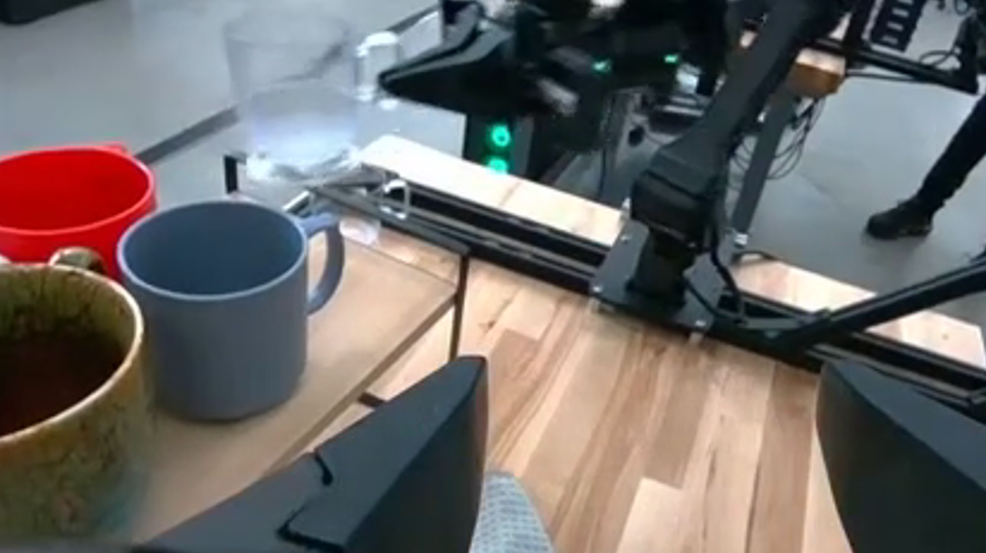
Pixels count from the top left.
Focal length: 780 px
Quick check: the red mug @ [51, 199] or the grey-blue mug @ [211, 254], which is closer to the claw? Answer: grey-blue mug
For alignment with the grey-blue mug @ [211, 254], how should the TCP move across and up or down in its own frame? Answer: left: 21.7 cm; down: 8.2 cm
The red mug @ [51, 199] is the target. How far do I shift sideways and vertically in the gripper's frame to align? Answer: left: 30.6 cm; down: 5.5 cm
